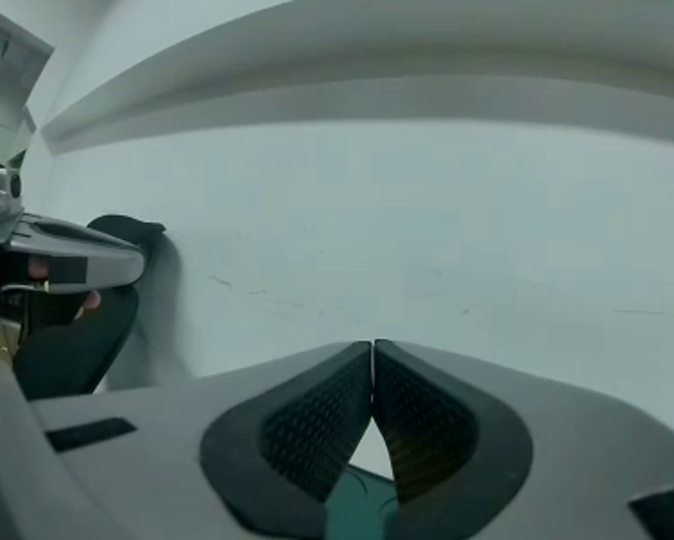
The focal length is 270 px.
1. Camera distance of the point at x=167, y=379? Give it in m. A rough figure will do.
Roughly 0.62 m.
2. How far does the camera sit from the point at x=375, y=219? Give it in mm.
I'd say 418 mm.
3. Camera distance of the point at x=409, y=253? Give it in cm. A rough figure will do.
The camera is 40 cm from the point at x=409, y=253.
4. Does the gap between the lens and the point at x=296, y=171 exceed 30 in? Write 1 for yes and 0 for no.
0
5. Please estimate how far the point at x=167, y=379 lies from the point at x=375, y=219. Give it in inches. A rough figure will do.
Approximately 25 in.
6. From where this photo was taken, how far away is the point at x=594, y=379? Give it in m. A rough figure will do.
It's 0.28 m away.
